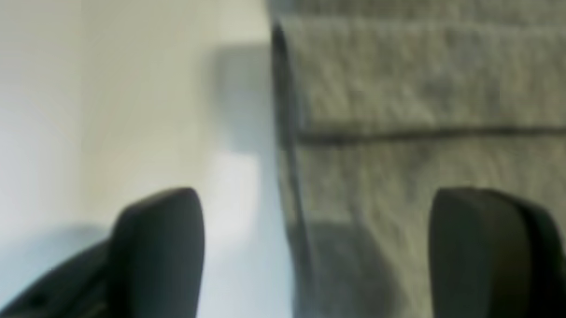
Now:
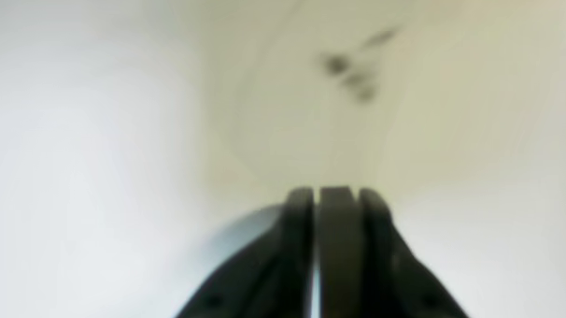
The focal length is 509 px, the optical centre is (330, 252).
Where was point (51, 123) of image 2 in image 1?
out of view
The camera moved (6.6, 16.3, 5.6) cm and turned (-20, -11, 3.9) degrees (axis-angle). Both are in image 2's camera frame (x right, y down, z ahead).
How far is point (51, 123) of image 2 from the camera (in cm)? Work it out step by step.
In image 1: out of view, so can't triangulate
Estimated depth ≈ 12.3 cm
